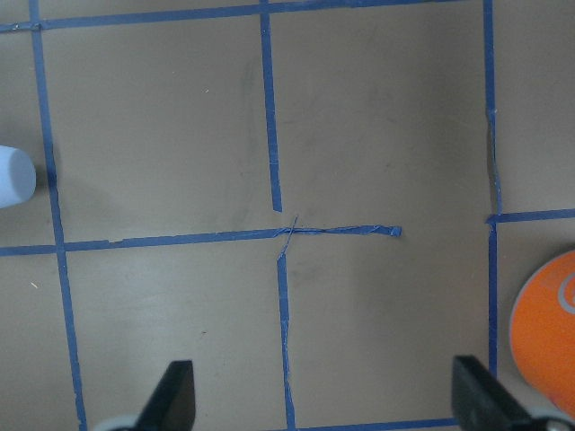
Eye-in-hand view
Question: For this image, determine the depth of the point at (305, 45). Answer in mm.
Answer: The point at (305, 45) lies at roughly 439 millimeters from the camera.

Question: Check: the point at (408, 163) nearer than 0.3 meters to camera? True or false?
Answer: False.

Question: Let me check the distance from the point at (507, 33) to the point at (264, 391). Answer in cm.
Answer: Straight-line distance, the point at (507, 33) to the point at (264, 391): 47.4 centimeters.

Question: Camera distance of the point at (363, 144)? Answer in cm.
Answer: From the lens, the point at (363, 144) is about 45.0 centimeters away.

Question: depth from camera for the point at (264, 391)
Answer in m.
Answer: From where the picture was taken, the point at (264, 391) is about 0.481 meters away.

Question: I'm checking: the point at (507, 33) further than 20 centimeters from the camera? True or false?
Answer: True.

